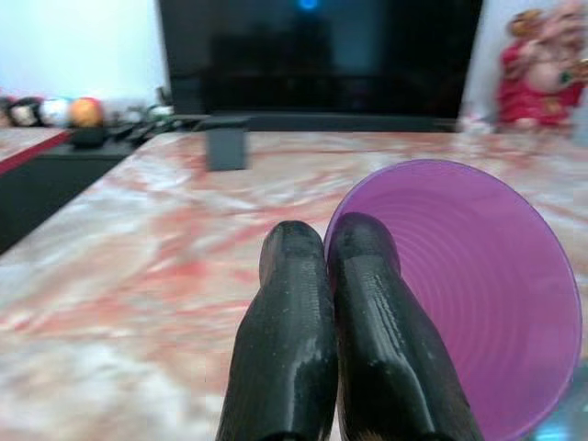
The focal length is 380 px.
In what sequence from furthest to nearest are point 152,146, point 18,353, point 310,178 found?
1. point 152,146
2. point 310,178
3. point 18,353

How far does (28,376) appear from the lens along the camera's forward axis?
247 mm

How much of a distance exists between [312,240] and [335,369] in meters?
0.034

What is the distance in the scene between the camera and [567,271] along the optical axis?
0.099 meters

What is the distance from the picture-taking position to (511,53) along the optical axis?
1196 millimetres

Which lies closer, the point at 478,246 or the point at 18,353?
the point at 478,246

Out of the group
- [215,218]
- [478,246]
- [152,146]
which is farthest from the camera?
[152,146]

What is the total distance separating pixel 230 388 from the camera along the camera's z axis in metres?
0.061

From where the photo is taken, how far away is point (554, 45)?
3.787ft

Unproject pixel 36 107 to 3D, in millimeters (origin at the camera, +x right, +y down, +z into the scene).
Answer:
(-953, -408, 1334)

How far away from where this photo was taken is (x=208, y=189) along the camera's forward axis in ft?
1.708

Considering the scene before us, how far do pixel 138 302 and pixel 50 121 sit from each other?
1.338 metres

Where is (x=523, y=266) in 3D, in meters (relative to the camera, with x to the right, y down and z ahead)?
(0.066, 0.014, 0.110)

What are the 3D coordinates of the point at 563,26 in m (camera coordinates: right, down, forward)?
(0.797, -0.587, 1.121)

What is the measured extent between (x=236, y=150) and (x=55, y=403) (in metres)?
0.419

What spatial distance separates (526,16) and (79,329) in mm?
1451

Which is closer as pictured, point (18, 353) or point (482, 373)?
point (482, 373)

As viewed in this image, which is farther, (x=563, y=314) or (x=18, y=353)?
(x=18, y=353)

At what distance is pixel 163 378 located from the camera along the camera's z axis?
24.6cm

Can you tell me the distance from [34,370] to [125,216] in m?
0.227

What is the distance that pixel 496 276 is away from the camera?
11.9cm

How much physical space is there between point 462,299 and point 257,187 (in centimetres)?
41.8

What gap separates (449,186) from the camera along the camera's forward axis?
121 mm
